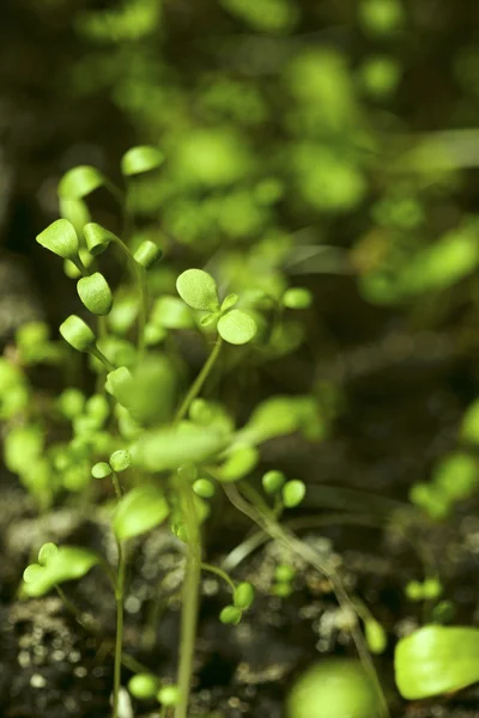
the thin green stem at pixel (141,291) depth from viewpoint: 130 mm
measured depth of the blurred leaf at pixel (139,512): 127 mm
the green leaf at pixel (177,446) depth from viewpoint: 106 mm
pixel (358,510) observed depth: 168 mm
